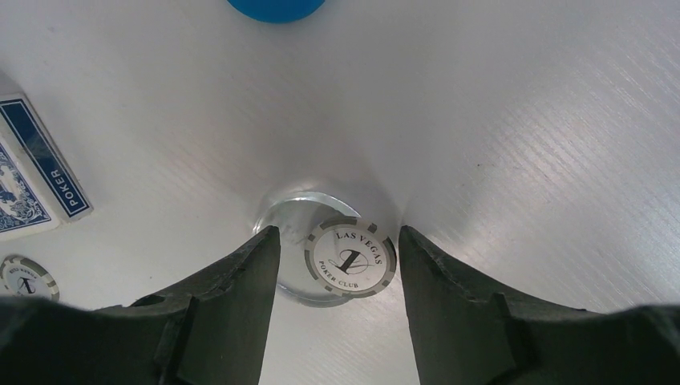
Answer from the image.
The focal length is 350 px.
How far is the grey-and-white poker chip @ (x=350, y=254) from the end of the gripper fingers in cm?
Answer: 1.1
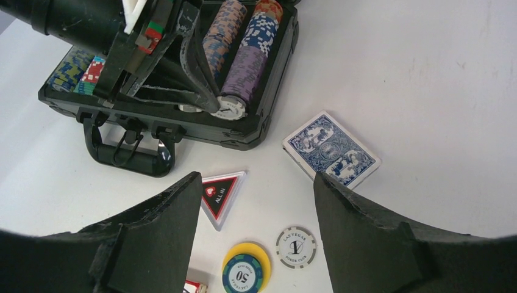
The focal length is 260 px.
How far is the white chip @ (x=295, y=241) from the end of the gripper fingers in cm?
Answer: 14.8
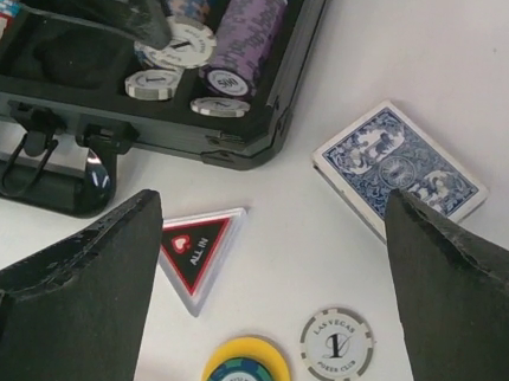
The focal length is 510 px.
How far is the case handle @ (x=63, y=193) from the end of the gripper fingers in cm?
Answer: 23.8
